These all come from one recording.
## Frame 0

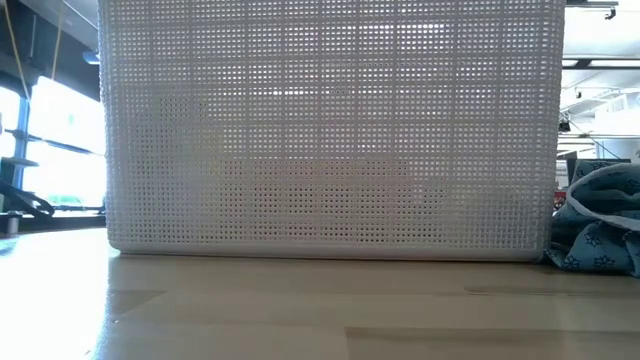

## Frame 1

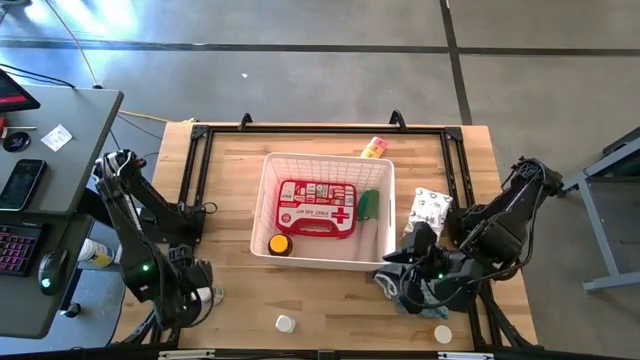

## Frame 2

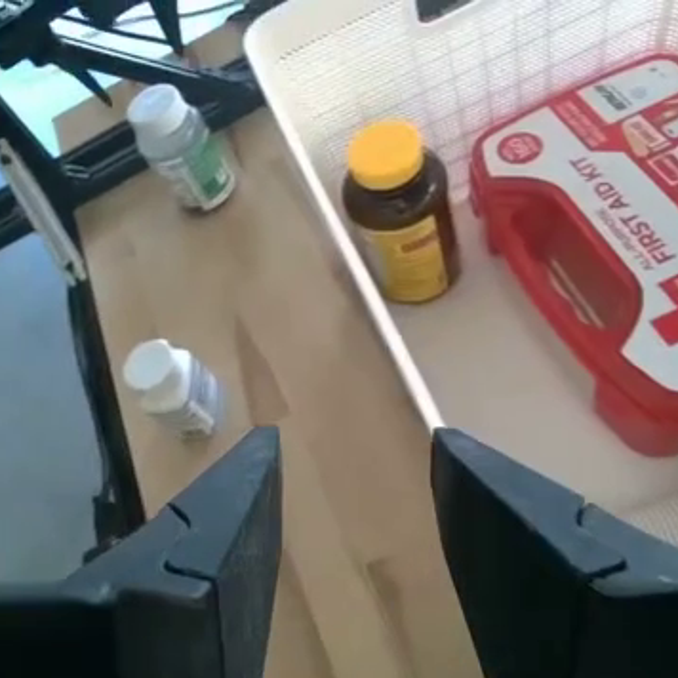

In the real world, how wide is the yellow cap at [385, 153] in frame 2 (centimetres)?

Best guess: 4.8 cm.

